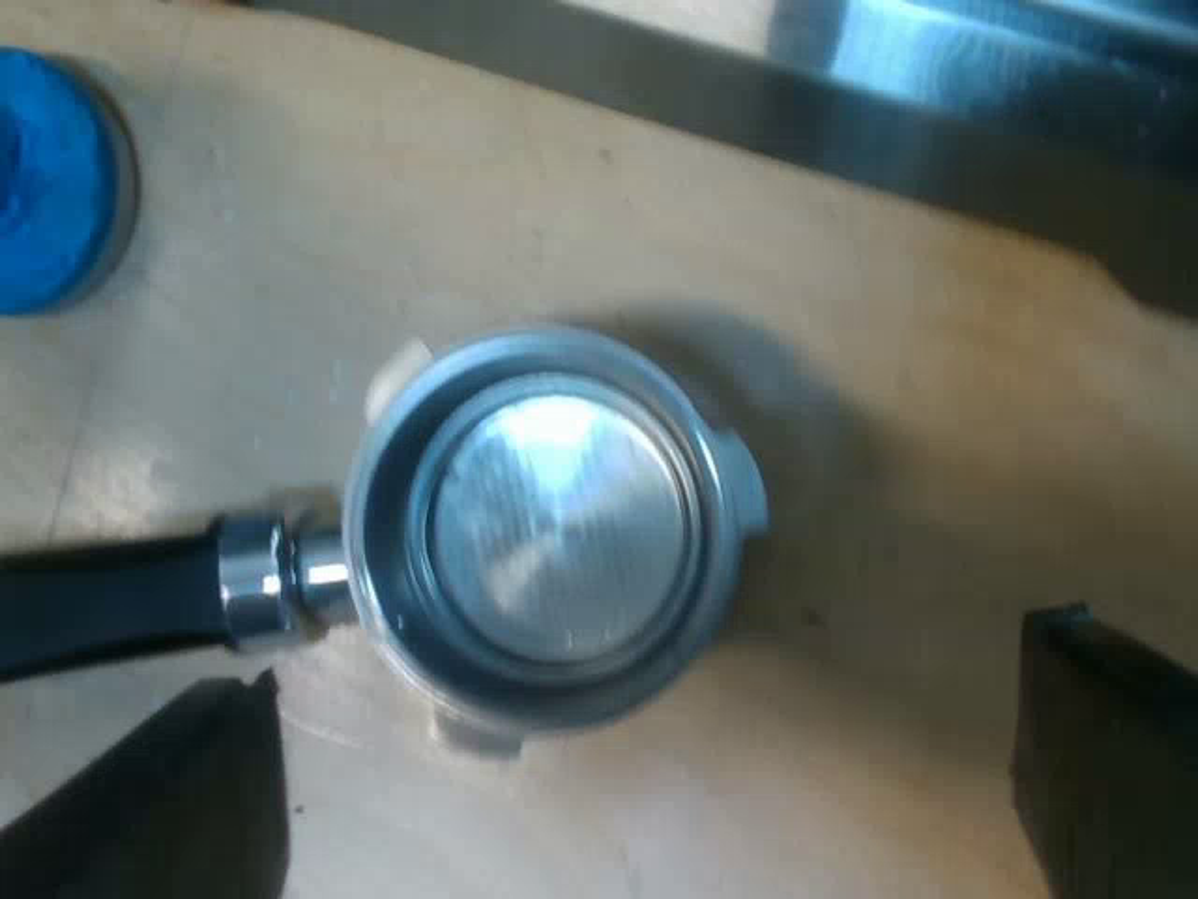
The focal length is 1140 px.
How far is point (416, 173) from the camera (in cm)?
21.1
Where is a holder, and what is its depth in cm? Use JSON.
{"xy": [974, 113], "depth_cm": 14.1}
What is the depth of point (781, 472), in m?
0.197
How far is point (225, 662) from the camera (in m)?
0.219
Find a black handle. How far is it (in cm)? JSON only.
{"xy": [113, 600], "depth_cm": 20.0}
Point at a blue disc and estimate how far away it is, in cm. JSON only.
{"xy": [57, 178], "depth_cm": 20.9}
